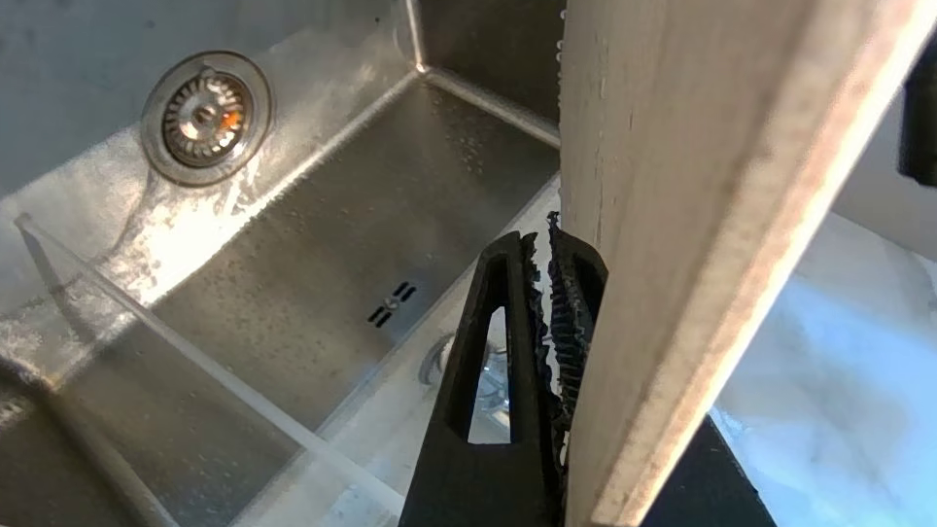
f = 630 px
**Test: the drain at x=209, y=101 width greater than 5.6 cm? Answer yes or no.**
yes

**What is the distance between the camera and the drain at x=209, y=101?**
50.2 cm

